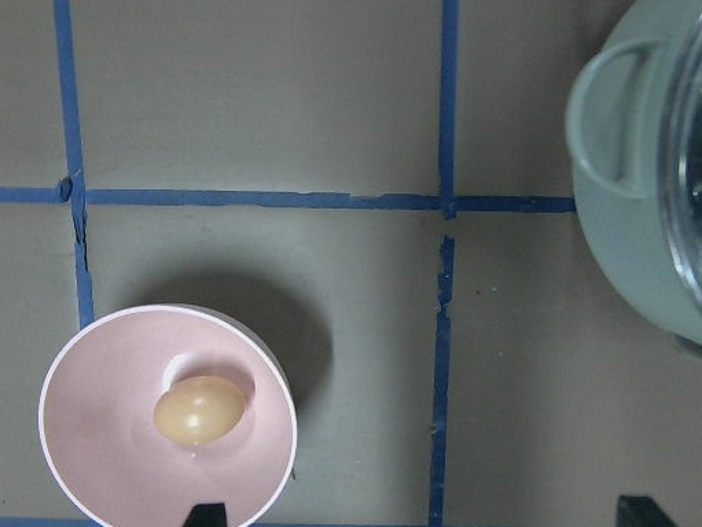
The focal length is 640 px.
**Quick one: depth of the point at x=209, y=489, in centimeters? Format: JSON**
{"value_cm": 39.7}

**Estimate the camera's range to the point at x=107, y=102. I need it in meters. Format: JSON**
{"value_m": 0.406}

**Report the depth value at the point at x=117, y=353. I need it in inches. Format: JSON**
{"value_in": 16.3}

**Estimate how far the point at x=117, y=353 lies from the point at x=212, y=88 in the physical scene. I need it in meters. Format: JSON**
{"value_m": 0.179}

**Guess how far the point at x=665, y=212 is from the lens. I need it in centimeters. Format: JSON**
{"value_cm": 28.1}

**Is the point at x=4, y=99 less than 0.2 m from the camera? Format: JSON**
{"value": false}

